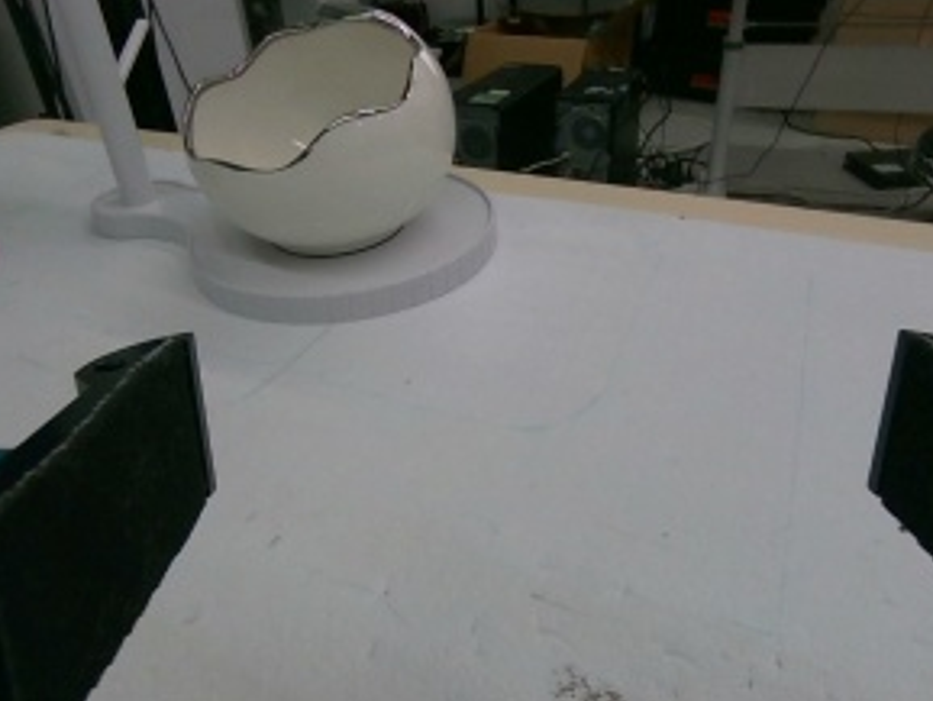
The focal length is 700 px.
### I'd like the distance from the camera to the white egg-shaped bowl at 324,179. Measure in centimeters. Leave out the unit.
30.4

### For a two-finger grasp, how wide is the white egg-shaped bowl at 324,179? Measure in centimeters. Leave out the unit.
12.4

